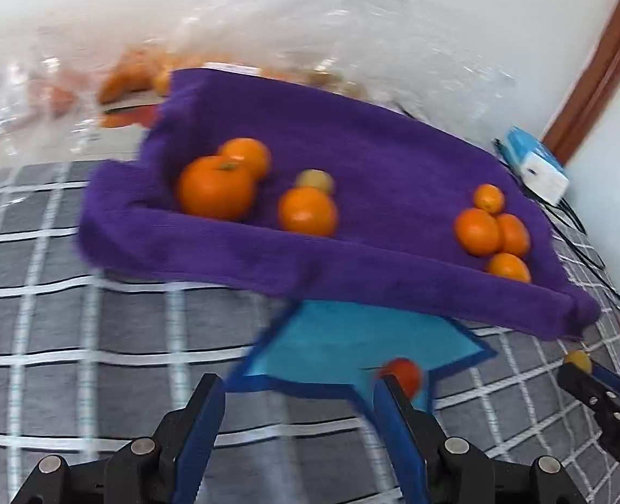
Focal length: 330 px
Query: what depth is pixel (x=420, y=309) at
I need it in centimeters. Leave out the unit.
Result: 19.1
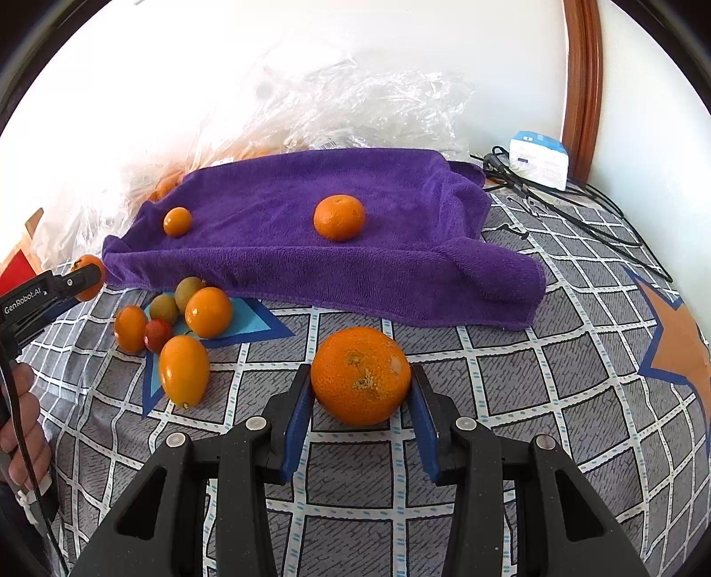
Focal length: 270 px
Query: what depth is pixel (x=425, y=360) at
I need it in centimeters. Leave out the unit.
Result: 13.8
